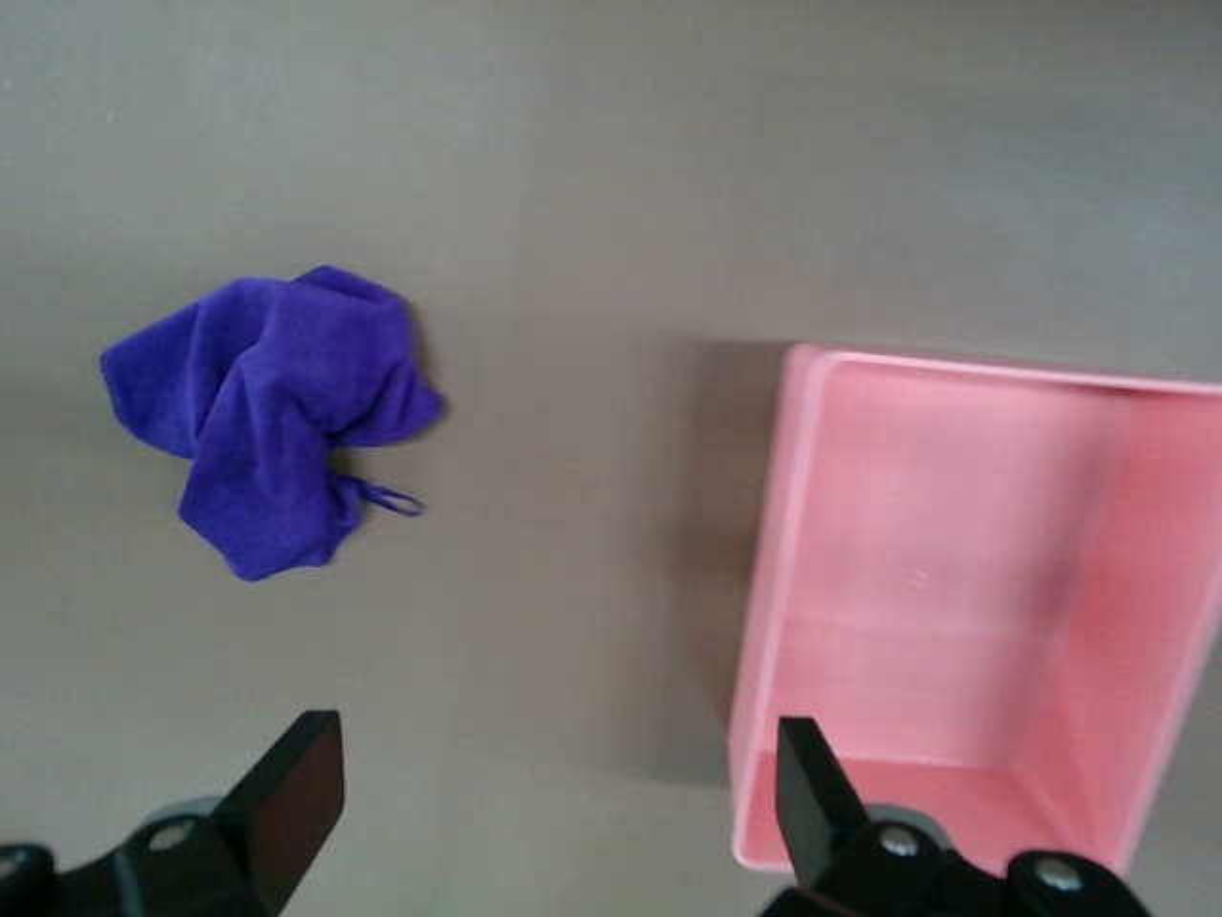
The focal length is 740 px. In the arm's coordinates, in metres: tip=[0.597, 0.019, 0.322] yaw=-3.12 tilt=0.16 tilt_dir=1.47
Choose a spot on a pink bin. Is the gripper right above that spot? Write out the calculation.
Pink bin: at (986, 583)
Where the gripper would land: (602, 419)
Gap right in the image ≈ 0.257 m
Gap up in the image ≈ -0.117 m
Image right, in the arm's axes = (cos(yaw), sin(yaw)) = (cos(-3.12), sin(-3.12)) = (-1.000, -0.022)
Image up, in the arm's axes = (-sin(yaw), cos(yaw)) = (0.022, -1.000)
Move = gap right · image right + gap up · image up = 0.257 · (-1.000, -0.022) + (-0.117) · (0.022, -1.000) = (-0.260, 0.111) m
Target = tip + move = (0.597, 0.019) + (-0.260, 0.111) = (0.337, 0.130) m
Length of the move = √((-0.260)² + 0.111²) = 0.283 m
Lined up (within 0.02 m)? 0.283 ≥ 0.02, so no
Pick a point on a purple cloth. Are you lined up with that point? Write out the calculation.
Purple cloth: at (270, 373)
Where the gripper would land: (602, 419)
Gap right in the image ≈ -0.188 m
Gap up in the image ≈ 0.039 m
Image right, in the arm's axes = (cos(yaw), sin(yaw)) = (cos(-3.12), sin(-3.12)) = (-1.000, -0.022)
Image up, in the arm's axes = (-sin(yaw), cos(yaw)) = (0.022, -1.000)
Move = gap right · image right + gap up · image up = -0.188 · (-1.000, -0.022) + 0.039 · (0.022, -1.000) = (0.189, -0.035) m
Target = tip + move = (0.597, 0.019) + (0.189, -0.035) = (0.786, -0.016) m
Length of the move = √(0.189² + (-0.035)²) = 0.192 m
Lined up (within 0.02 m)? 0.192 ≥ 0.02, so no
